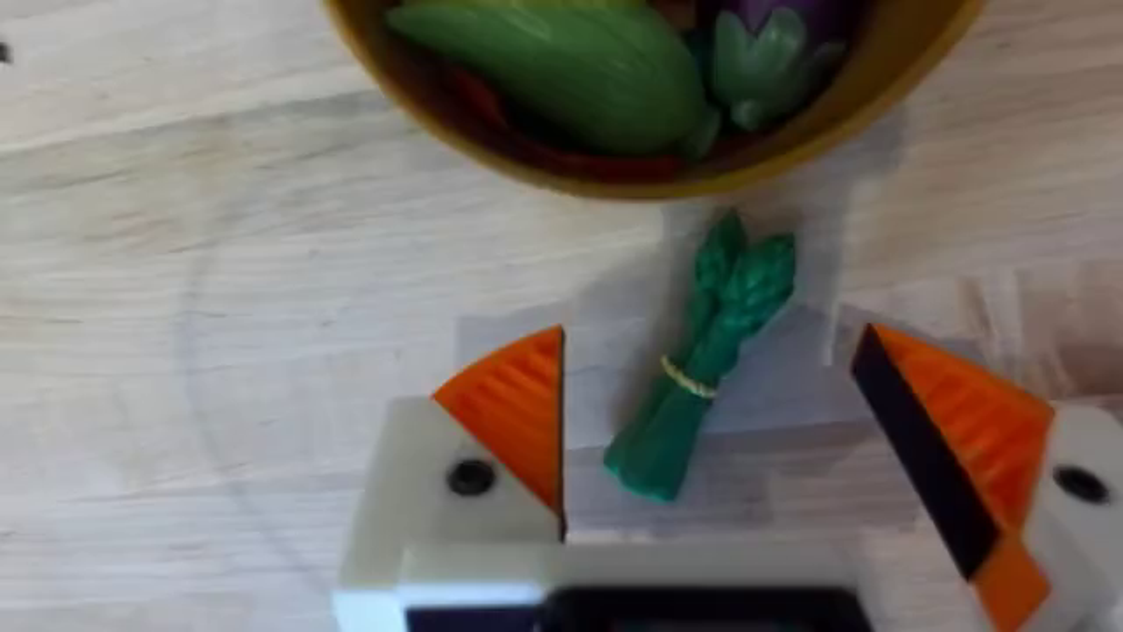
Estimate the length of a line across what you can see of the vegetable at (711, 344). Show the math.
Physical span ~ 8.9 cm
Endpoints: (643, 493), (759, 241)
Apparent span = sqrt((759 - 643)**2 + (493 - 241)**2) = 277 px
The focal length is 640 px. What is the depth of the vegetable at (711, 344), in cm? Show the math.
Distance from the camera = focal length * physical span / apparent span = 640 * 8.9 / 277 = 20.6 cm
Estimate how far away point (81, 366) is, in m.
0.251
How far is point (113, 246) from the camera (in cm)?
24.2
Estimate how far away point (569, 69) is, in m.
0.149
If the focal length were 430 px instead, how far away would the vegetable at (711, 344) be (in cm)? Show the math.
Distance from the camera = focal length * physical span / apparent span = 430 * 8.9 / 277 = 13.8 cm
